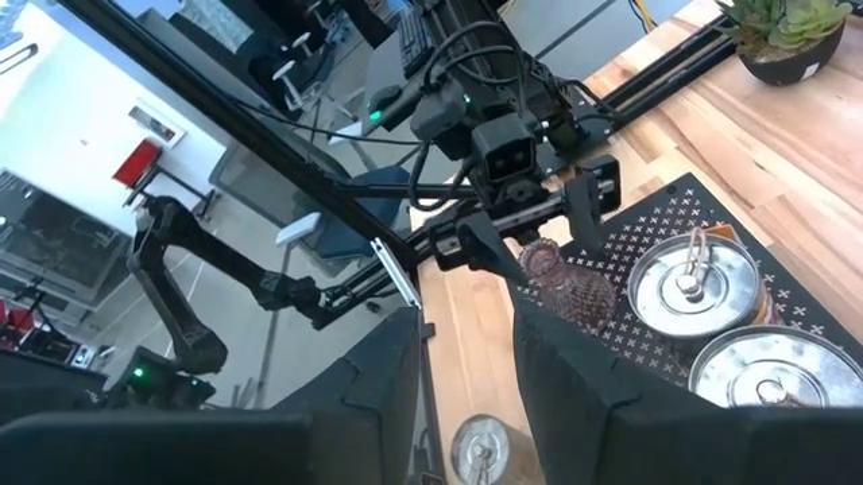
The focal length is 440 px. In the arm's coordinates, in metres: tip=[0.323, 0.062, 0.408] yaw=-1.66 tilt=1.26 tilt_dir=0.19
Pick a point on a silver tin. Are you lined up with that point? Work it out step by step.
Silver tin: at (691, 310)
Spot straight below the gripper: below the image
Offset right in the image ≈ 0.038 m
Offset up in the image ≈ 0.103 m
Image right, in the arm's axes = (cos(yaw), sin(yaw)) = (cos(-1.66), sin(-1.66)) = (-0.089, -0.996)
Image up, in the arm's axes = (-sin(yaw), cos(yaw)) = (0.996, -0.089)
Move = offset right * image right + offset up * image up = 0.038 * (-0.089, -0.996) + 0.103 * (0.996, -0.089) = (0.099, -0.047) m
Target = tip + move = (0.323, 0.062) + (0.099, -0.047) = (0.422, 0.015) m
Length of the move = sqrt(0.099^2 + (-0.047)^2) = 0.110 m
Lined up (within 0.02 m)? 0.110 >= 0.02, so no
